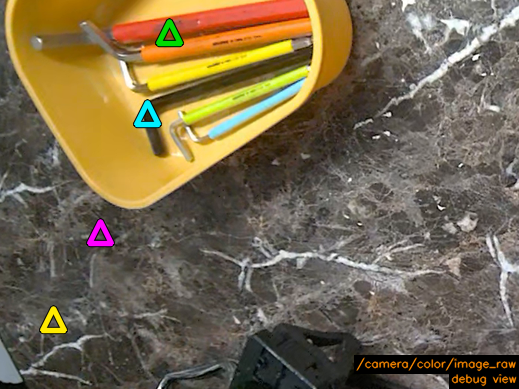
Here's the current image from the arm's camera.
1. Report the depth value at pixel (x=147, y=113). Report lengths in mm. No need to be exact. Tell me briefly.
About 480 millimetres from the camera.
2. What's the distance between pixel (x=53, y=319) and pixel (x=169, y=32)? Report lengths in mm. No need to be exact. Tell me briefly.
Around 386 millimetres, point to point.
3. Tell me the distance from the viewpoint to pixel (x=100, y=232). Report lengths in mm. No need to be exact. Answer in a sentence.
The depth is 591 millimetres.
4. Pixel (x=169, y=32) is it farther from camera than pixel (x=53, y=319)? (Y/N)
N
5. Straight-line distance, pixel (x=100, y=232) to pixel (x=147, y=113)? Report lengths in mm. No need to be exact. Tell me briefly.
Around 159 millimetres, point to point.
